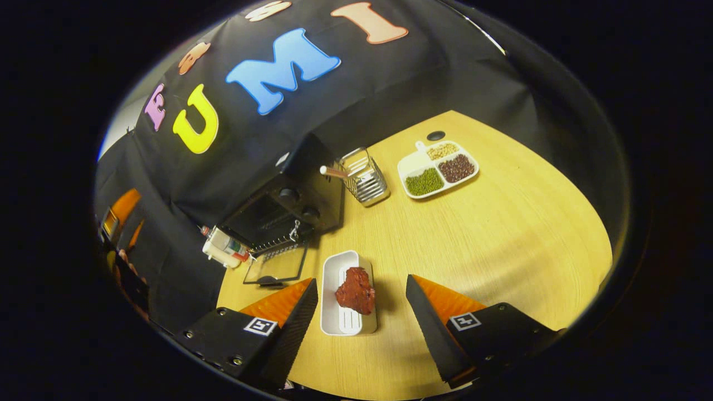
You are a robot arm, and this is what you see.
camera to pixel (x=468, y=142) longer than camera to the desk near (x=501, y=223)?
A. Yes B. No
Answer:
A.
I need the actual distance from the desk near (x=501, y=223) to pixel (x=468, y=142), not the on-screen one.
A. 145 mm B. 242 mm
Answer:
B.
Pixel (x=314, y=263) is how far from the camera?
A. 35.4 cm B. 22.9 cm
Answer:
A.
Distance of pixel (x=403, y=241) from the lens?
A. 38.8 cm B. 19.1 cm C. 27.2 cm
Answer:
C.
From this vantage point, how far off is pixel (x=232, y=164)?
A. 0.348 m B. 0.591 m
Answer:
B.
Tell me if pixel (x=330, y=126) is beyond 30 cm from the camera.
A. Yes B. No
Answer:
A.
